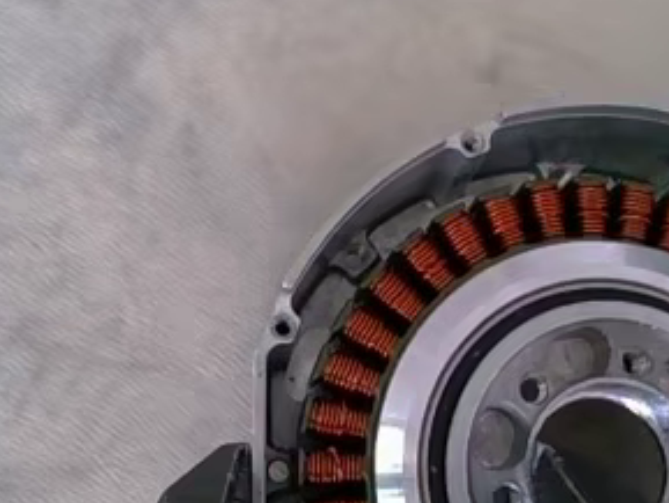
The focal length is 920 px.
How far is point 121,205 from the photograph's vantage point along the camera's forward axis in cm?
15.0

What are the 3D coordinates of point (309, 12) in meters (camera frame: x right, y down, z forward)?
(-0.005, -0.043, 0.172)

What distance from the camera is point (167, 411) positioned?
139mm

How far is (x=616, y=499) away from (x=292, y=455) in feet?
0.134

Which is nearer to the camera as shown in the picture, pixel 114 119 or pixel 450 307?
pixel 450 307

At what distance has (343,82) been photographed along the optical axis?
16.8 cm

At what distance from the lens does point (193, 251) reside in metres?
0.149

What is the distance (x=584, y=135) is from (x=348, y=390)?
0.046 m

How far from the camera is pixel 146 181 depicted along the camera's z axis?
0.499ft

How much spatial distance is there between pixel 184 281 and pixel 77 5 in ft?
0.178

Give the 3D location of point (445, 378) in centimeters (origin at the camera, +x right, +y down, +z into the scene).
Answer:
(1.3, 1.5, 10.8)

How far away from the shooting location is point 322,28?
6.74 inches

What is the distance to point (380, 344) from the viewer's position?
4.34 inches

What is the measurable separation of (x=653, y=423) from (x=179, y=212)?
81 mm

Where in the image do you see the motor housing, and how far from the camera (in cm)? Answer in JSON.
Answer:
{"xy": [353, 485], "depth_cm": 10.7}

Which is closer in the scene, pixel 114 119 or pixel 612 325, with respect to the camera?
pixel 612 325

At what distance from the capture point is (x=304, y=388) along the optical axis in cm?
11.2
